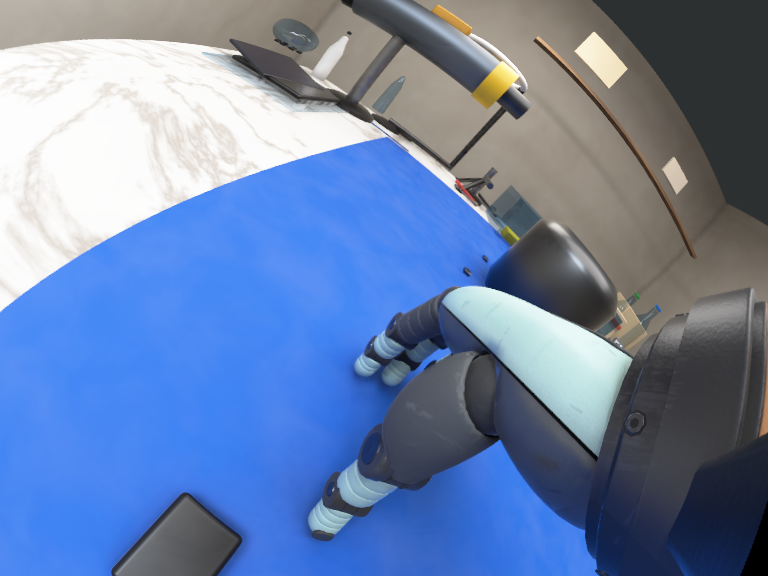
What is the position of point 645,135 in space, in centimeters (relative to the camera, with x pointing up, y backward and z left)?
(132.3, -179.7, -226.9)

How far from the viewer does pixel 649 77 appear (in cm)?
152.0

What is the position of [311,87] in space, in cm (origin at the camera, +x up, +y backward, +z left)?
(50.0, -65.3, 18.1)

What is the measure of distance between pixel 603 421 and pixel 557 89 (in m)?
2.784

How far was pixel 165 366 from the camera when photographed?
0.118m

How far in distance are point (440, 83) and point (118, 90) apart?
2455mm

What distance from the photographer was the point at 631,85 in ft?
5.337

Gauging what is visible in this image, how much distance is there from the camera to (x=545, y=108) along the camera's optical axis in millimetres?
1979

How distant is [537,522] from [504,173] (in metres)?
2.590

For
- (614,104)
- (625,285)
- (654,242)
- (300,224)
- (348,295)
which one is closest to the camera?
(348,295)

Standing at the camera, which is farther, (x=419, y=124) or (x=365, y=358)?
(x=419, y=124)

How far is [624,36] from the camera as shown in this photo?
1.415 metres

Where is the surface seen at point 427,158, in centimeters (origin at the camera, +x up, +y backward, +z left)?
(44.2, -99.5, -14.8)

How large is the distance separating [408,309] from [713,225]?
12.215ft

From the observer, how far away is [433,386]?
7.8 cm

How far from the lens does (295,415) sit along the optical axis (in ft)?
0.484

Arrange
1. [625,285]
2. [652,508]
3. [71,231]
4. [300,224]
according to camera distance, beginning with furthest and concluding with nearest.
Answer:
[625,285]
[300,224]
[71,231]
[652,508]

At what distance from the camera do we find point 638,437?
30 millimetres

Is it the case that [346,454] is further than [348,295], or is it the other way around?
[348,295]

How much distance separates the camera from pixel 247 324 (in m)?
0.165

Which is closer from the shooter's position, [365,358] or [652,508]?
[652,508]

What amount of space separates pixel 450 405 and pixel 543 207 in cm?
278.8

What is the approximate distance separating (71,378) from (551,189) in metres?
2.848
